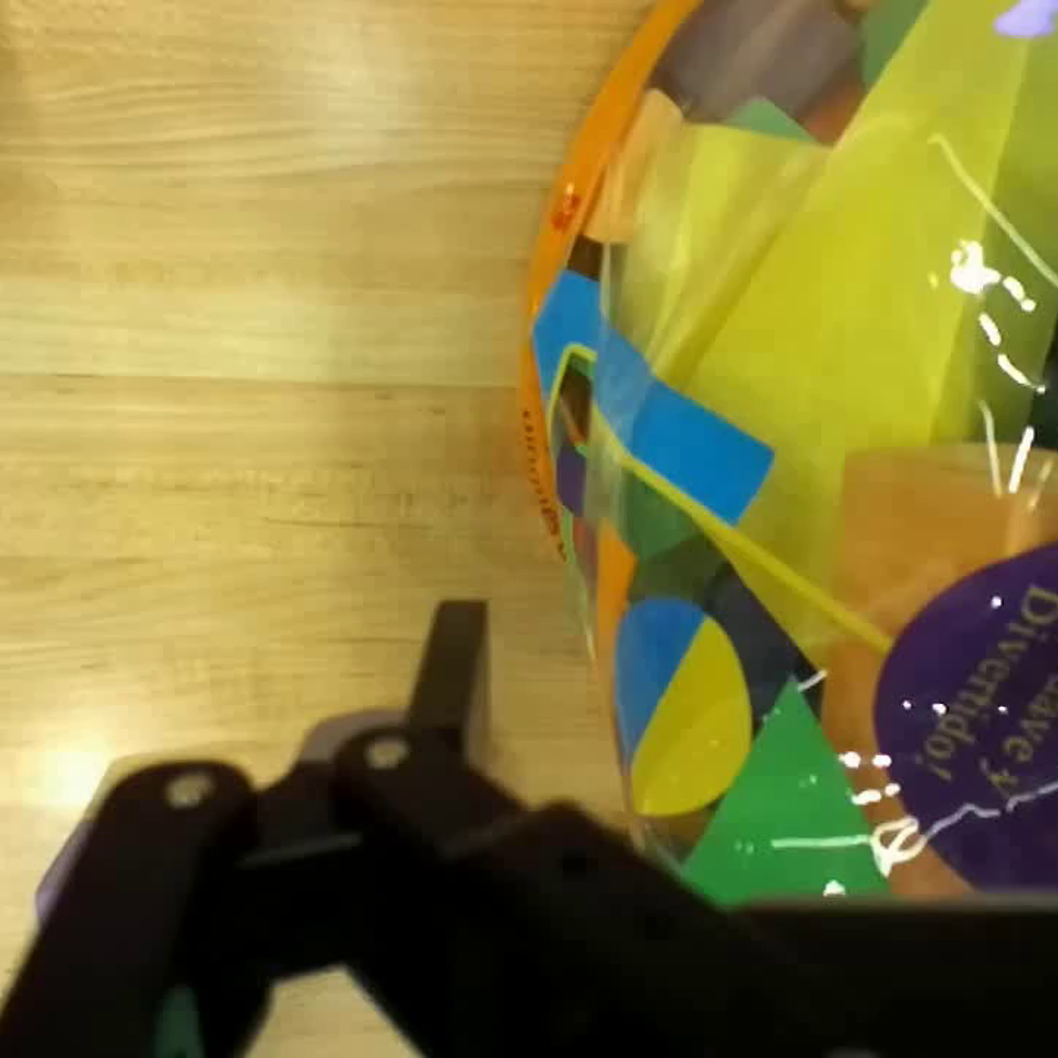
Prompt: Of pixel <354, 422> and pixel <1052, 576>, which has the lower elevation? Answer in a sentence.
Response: Of pixel <354, 422> and pixel <1052, 576>, pixel <354, 422> is lower.

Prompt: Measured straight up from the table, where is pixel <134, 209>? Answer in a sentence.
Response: Pixel <134, 209> is 0.000 m above the table.

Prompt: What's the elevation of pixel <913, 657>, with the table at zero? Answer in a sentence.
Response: Pixel <913, 657> is 0.171 m above the table.

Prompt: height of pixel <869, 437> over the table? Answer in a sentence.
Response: Measured up from the table, pixel <869, 437> is at 0.157 m.

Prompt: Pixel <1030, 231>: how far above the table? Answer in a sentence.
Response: Measured up from the table, pixel <1030, 231> is at 0.157 m.

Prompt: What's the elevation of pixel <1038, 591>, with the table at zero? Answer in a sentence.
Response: Pixel <1038, 591> is 0.175 m above the table.

